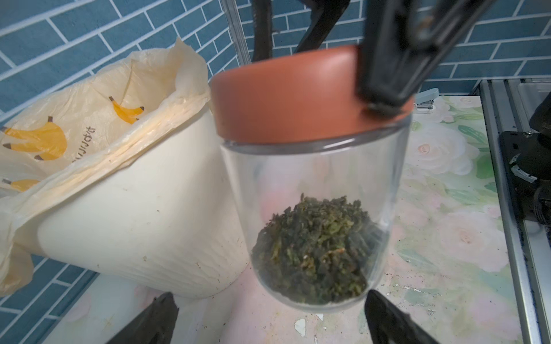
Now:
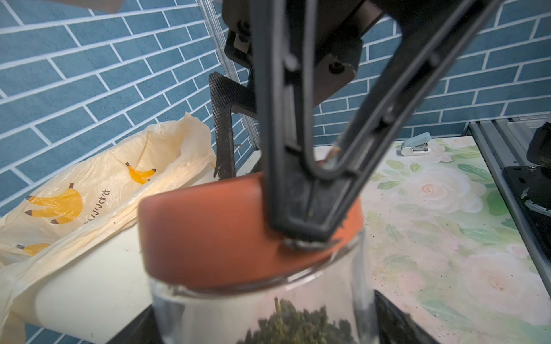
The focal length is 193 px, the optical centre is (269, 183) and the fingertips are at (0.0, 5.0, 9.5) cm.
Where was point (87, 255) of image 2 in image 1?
[84, 193]
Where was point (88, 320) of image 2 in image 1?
[93, 253]
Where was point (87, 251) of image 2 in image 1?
[83, 188]
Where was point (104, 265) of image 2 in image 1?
[103, 204]
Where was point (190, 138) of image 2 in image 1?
[186, 71]
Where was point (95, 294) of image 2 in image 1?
[97, 230]
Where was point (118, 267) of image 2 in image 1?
[118, 206]
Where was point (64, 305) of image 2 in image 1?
[67, 239]
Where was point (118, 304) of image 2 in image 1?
[122, 240]
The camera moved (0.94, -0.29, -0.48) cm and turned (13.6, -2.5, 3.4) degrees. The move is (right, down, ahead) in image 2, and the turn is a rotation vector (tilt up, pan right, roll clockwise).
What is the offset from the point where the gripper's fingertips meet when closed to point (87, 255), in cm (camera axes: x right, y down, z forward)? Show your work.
Same point in image 1: (84, 193)
Lens distortion: small
Corrected for the turn = (84, 193) rotated by (-13.6, 2.5, -3.4) degrees = (94, 250)
Parallax in x = 94 − 87 = 7 px, too small to triangulate
Estimated depth ≈ 13.3 cm
Right of the camera ≈ -12.6 cm
Down from the camera ≈ 4.6 cm
From the fingertips = (right, down, depth) − fingertips = (-12.6, 4.6, 13.3) − (0.0, 5.0, 9.5) = (-12.6, -0.4, 3.8) cm
Between the fingers? no
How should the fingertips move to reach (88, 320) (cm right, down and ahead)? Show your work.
Same point in image 1: (93, 253)
Lens distortion: small
Corrected for the turn = (93, 253) rotated by (-13.6, 2.5, -3.4) degrees = (93, 318)
Parallax in x = 93 − 88 = 5 px, too small to triangulate
Estimated depth ≈ 15.3 cm
Right of the camera ≈ -14.4 cm
Down from the camera ≈ 10.1 cm
From the fingertips = (right, down, depth) − fingertips = (-14.4, 10.1, 15.3) − (0.0, 5.0, 9.5) = (-14.4, 5.1, 5.8) cm
Between the fingers? no
